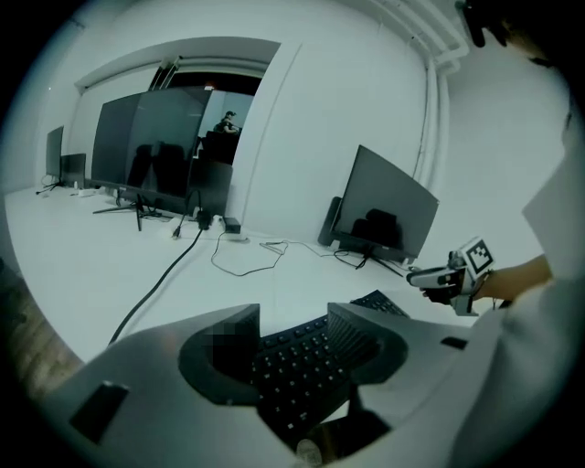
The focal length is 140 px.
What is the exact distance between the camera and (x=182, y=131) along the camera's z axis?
272 mm

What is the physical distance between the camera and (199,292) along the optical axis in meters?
0.221

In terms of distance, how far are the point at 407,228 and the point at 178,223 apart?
3.196 ft

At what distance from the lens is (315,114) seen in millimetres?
550

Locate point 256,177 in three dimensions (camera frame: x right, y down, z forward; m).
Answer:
(-0.175, -0.262, 0.606)

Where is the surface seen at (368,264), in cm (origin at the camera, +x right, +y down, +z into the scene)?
(36.7, 15.2, 61.7)

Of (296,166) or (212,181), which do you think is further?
(296,166)

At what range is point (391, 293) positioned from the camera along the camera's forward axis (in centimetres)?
41.2

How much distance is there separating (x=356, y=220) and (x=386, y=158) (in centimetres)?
53.8

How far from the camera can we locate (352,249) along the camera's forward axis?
2.265 ft

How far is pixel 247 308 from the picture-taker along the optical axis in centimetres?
8.1

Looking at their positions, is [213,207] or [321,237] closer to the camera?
[213,207]

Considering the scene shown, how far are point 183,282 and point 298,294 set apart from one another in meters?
0.250

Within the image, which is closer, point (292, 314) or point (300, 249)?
point (292, 314)

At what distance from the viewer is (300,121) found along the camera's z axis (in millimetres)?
551

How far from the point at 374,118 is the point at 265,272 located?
981mm

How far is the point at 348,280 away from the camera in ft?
1.431

